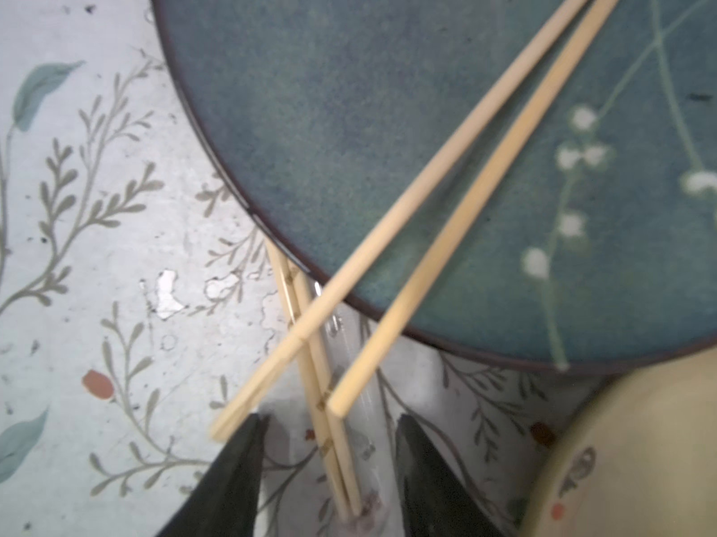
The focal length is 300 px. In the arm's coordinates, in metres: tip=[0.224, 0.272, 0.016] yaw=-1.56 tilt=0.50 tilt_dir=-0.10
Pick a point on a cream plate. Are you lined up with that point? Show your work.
Cream plate: pixel (654, 466)
Where the gripper would land: (330, 427)
Gap right in the picture ≈ 0.108 m
Gap up in the picture ≈ -0.012 m
Picture right, in the arm's axes = (cos(yaw), sin(yaw)) = (cos(-1.56), sin(-1.56)) = (0.011, -1.000)
Picture up, in the arm's axes = (-sin(yaw), cos(yaw)) = (1.000, 0.011)
Move = gap right × picture right + gap up × picture up = 0.108 × (0.011, -1.000) + (-0.012) × (1.000, 0.011) = (-0.011, -0.108) m
Goal = tip + move = (0.224, 0.272) + (-0.011, -0.108) = (0.213, 0.164) m
Distance to move = √((-0.011)² + (-0.108)²) = 0.109 m
Lined up (within 0.02 m)? 0.109 ≥ 0.02, so no
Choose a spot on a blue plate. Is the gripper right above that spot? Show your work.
Blue plate: pixel (606, 265)
Where the gripper would land: (330, 427)
Gap right in the picture ≈ 0.078 m
Gap up in the picture ≈ 0.050 m
Picture right, in the arm's axes = (cos(yaw), sin(yaw)) = (cos(-1.56), sin(-1.56)) = (0.011, -1.000)
Picture up, in the arm's axes = (-sin(yaw), cos(yaw)) = (1.000, 0.011)
Move = gap right × picture right + gap up × picture up = 0.078 × (0.011, -1.000) + 0.050 × (1.000, 0.011) = (0.051, -0.077) m
Goal = tip + move = (0.224, 0.272) + (0.051, -0.077) = (0.275, 0.195) m
Distance to move = √(0.051² + (-0.077)²) = 0.092 m
Lined up (within 0.02 m)? 0.092 ≥ 0.02, so no
